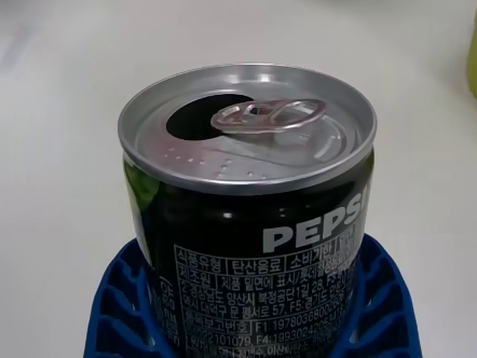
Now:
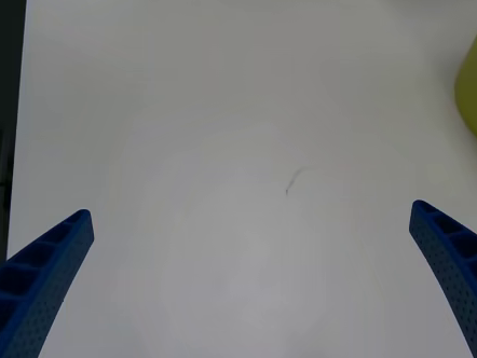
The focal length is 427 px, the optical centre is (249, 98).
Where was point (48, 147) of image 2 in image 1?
out of view
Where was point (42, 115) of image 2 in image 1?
out of view
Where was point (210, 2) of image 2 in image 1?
[144, 86]
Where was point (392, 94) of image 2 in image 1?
[400, 125]
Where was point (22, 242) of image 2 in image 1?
out of view
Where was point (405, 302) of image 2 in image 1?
out of view
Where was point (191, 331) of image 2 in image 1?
out of view
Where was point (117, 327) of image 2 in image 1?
out of view
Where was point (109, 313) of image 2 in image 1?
out of view
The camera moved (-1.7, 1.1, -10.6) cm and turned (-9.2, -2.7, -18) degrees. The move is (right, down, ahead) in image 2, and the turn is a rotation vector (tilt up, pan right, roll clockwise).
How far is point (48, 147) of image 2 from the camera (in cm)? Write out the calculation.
In image 1: out of view, so can't triangulate
Depth by eye ≈ 38.1 cm
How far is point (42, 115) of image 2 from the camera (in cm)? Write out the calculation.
In image 1: out of view, so can't triangulate
Depth by eye ≈ 39.9 cm
